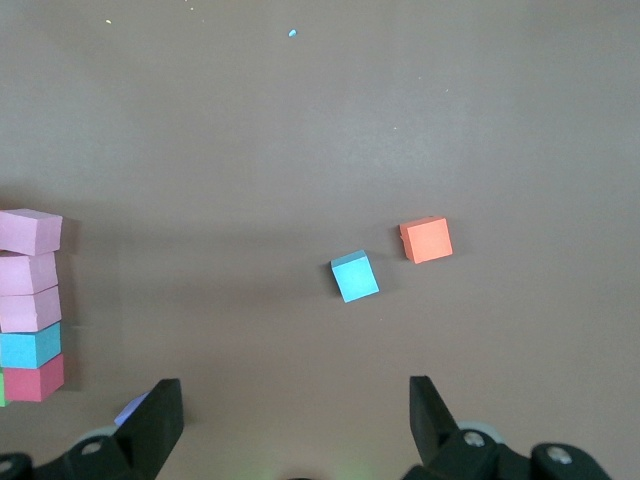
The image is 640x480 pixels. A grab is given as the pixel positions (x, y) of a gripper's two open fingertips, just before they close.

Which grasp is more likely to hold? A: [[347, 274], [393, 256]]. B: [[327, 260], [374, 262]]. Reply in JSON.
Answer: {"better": "B", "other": "finger_hits_object"}

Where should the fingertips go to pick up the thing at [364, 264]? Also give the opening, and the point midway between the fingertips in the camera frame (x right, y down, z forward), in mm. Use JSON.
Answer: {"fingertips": [[332, 282], [376, 266]], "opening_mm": 78, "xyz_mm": [52, 55, 642]}

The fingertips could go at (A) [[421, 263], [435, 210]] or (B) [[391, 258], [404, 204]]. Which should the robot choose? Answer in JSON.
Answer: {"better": "A", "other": "slips"}

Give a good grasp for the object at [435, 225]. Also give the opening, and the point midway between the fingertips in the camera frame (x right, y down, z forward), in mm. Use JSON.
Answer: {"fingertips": [[399, 245], [449, 229]], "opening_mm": 86, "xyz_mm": [167, -6, 633]}

